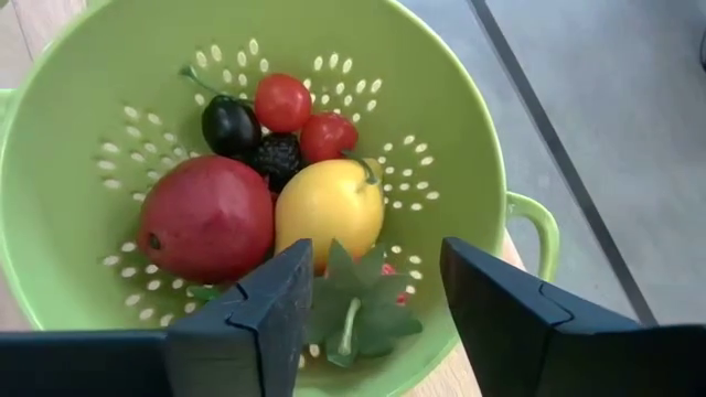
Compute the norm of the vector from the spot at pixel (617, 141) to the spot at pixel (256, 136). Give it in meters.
1.84 meters

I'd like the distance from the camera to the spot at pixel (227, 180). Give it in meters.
0.12 meters

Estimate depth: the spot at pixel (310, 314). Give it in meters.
0.12 meters

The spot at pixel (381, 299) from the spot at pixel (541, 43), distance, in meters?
1.82 meters

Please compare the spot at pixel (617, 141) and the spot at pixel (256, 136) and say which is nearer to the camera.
the spot at pixel (256, 136)

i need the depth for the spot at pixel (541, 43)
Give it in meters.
1.57 meters

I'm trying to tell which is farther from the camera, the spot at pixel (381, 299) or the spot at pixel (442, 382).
the spot at pixel (442, 382)

